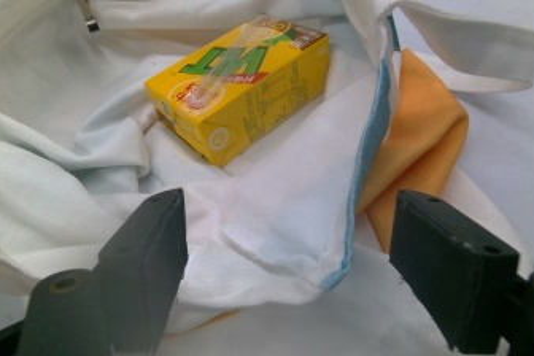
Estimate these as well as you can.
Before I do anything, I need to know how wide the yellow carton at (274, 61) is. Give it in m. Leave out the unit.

0.074

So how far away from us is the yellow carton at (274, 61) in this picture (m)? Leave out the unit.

0.209

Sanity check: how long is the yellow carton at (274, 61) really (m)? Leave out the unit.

0.112

